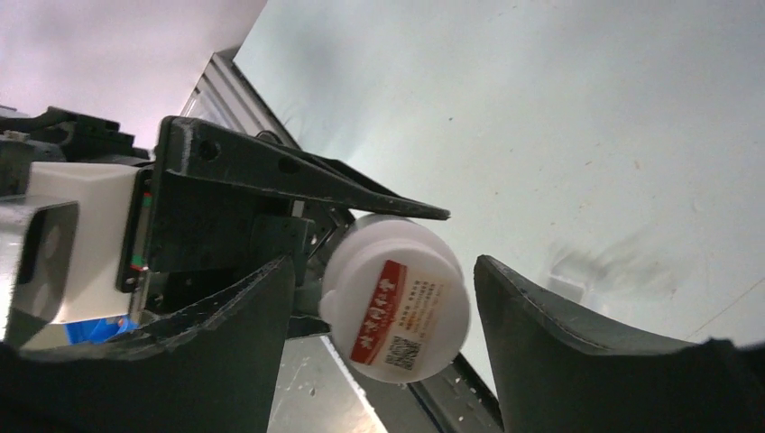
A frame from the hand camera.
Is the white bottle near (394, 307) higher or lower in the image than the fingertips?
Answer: The white bottle near (394, 307) is lower in the image.
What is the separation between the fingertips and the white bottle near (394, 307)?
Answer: The gap is 3.8 centimetres.
